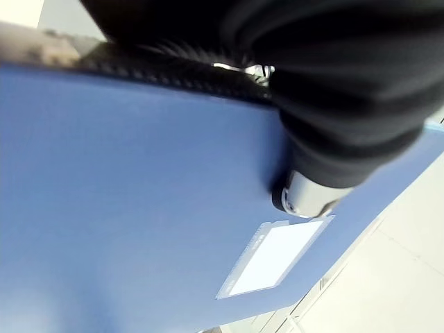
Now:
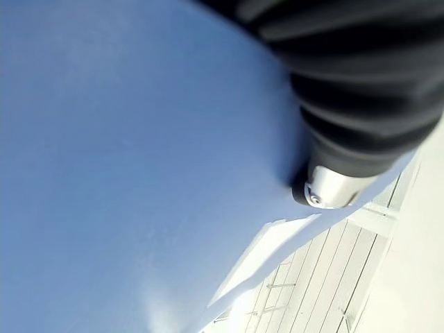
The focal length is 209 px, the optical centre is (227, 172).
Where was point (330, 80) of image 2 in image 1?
moved
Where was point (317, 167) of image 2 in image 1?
moved
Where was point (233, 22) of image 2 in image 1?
moved
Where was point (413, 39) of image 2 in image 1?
on the gripper
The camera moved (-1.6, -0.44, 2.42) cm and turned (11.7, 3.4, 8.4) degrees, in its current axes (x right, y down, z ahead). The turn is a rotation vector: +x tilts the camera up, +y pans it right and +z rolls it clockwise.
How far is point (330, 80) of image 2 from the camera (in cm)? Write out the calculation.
Match in image 1: it moved, so can't triangulate
Estimated depth ≈ 5.7 cm
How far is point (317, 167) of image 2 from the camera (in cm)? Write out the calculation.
Match in image 1: it moved, so can't triangulate
Estimated depth ≈ 8.1 cm
